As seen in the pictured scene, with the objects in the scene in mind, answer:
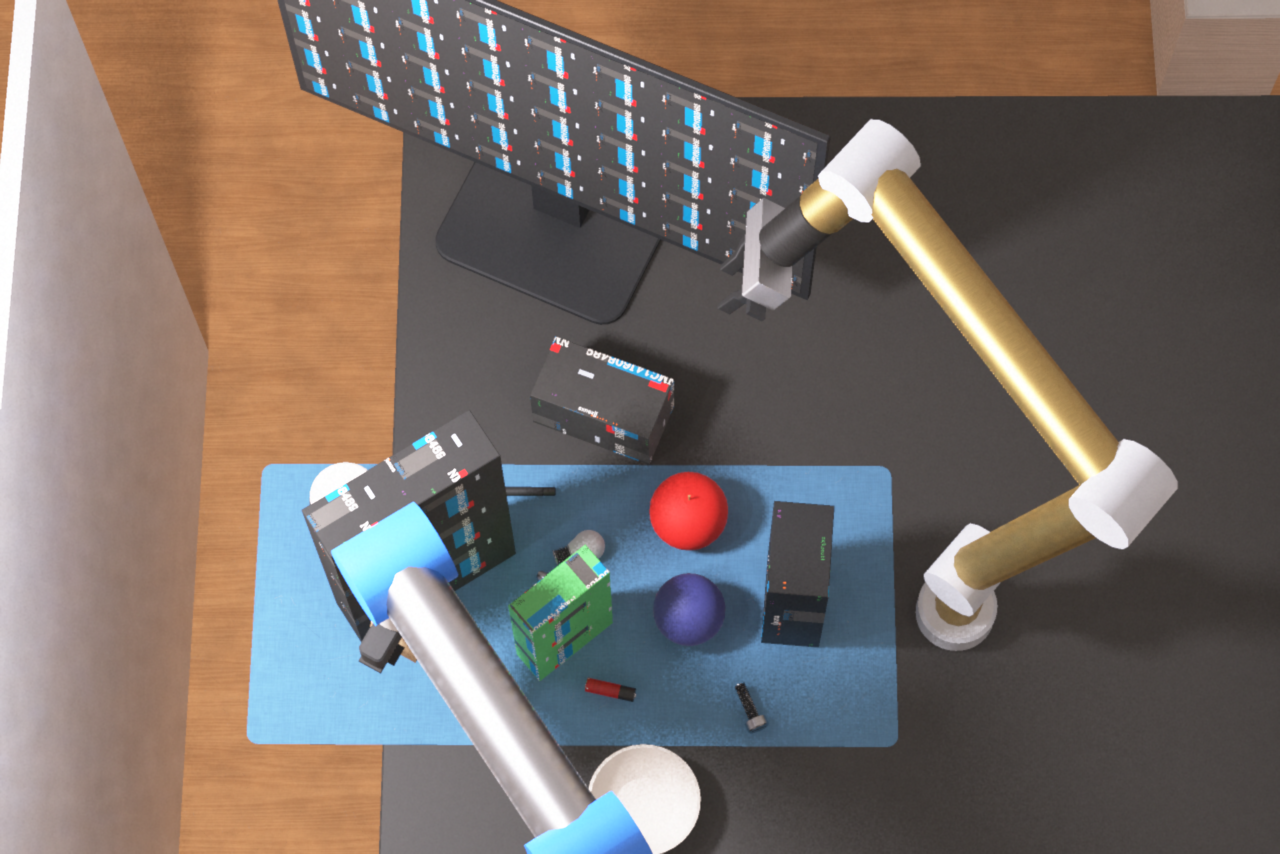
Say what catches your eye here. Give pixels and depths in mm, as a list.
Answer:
- box [445, 493]: 2552 mm

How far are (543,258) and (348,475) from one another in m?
0.34

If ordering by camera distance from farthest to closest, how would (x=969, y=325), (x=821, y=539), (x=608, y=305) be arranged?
1. (x=608, y=305)
2. (x=821, y=539)
3. (x=969, y=325)

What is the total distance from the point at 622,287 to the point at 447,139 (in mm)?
242

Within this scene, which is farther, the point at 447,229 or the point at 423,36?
the point at 447,229

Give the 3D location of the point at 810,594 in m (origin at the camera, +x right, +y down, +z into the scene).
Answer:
(0.162, 0.159, 2.628)

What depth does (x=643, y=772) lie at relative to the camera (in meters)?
2.74

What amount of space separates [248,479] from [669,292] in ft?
3.09

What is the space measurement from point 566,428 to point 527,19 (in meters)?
0.49

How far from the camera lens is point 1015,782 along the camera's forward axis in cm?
274.0

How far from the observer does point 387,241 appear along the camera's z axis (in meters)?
3.78

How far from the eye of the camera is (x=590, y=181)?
9.178 ft

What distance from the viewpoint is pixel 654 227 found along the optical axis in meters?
2.83

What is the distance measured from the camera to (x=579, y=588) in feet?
8.65

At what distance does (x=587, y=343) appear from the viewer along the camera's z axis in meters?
2.91

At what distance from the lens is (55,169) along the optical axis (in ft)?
9.13

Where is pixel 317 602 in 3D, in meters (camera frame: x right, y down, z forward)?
(-0.328, 0.179, 2.811)
